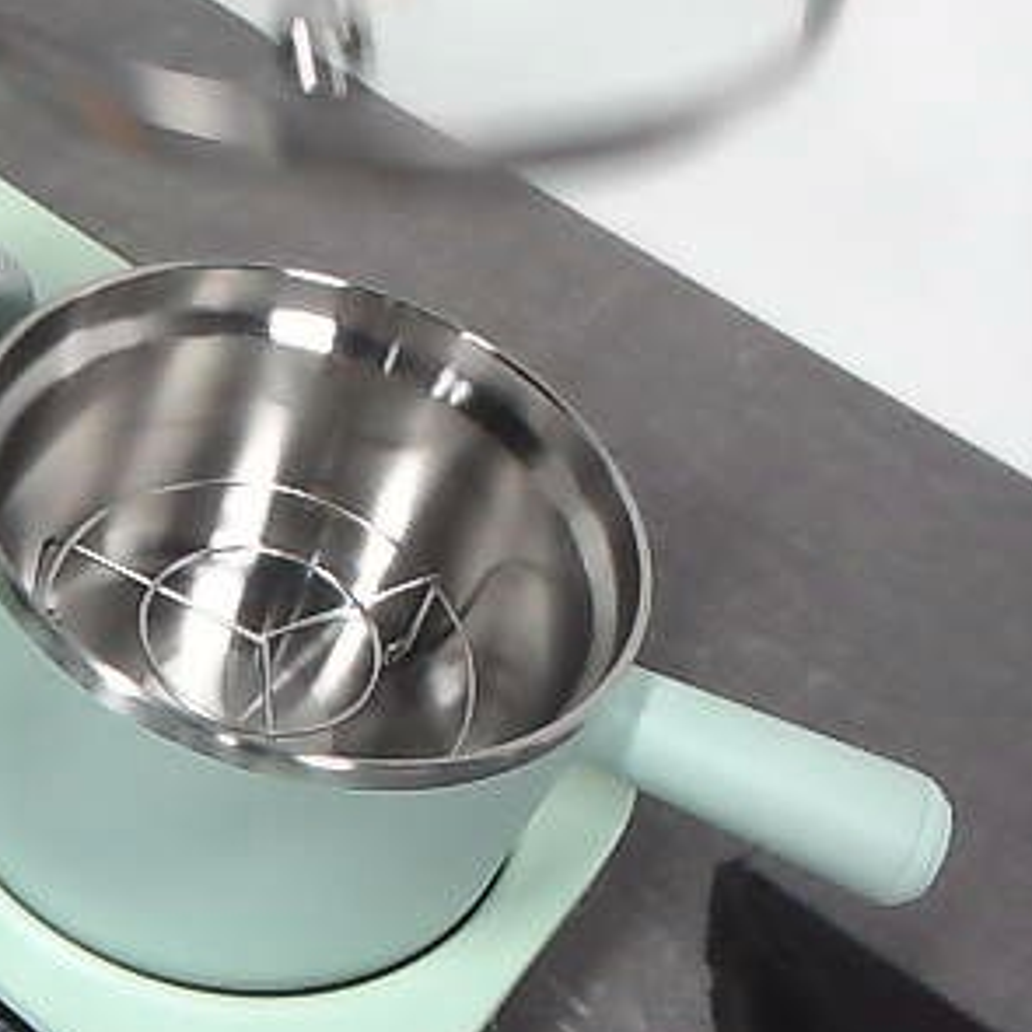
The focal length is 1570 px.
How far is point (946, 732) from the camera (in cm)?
55.3
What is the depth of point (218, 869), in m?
0.317
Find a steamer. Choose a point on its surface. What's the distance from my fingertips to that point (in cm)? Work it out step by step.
Where the fingertips would meet: pixel (344, 923), depth ≈ 12.3 cm
Steamer: pixel (239, 799), depth ≈ 30.1 cm
Ahead = object depth − fingertip depth = 30.1 − 12.3 = 17.8 cm
Right of the fingertips ≈ -1.9 cm
Down from the fingertips ≈ 1.9 cm
Total distance = √(ahead² + right² + down²) = √(17.8² + (-1.9)² + 1.9²) = 18.0 cm
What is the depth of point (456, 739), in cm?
37.8
